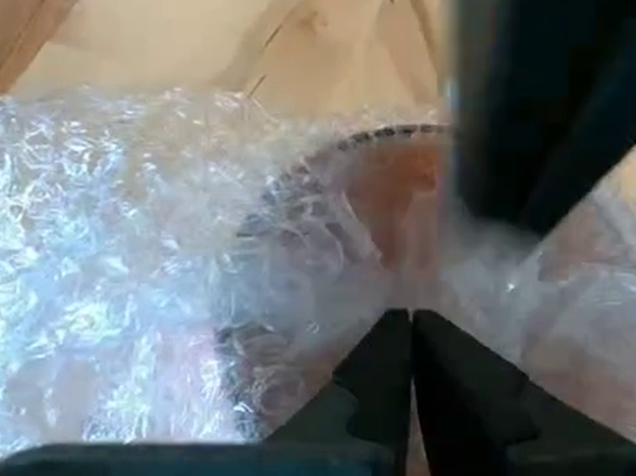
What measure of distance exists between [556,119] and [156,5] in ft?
0.792

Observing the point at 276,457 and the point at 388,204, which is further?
the point at 388,204

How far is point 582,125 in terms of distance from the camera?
0.051m

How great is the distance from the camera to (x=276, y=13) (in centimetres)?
25.3

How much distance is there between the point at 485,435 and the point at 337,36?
0.732 feet

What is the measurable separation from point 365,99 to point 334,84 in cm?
1.6

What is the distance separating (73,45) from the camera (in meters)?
0.239

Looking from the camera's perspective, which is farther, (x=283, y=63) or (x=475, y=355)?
(x=283, y=63)

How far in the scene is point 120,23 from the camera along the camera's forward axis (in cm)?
24.5

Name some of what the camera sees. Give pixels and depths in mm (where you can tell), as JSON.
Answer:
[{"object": "wrap", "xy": [48, 235]}, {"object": "mug", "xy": [375, 220], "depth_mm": 117}]

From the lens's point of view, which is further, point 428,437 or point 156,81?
point 156,81

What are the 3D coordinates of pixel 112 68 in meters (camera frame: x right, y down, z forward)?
(-0.087, -0.073, 0.235)

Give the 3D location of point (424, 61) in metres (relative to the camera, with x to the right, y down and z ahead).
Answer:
(0.051, -0.083, 0.248)

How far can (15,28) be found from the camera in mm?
240

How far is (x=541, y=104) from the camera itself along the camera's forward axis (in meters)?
0.051

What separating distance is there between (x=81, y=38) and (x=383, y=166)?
185 mm

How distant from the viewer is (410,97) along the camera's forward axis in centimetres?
23.8

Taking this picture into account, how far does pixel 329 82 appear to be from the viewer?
0.239 m
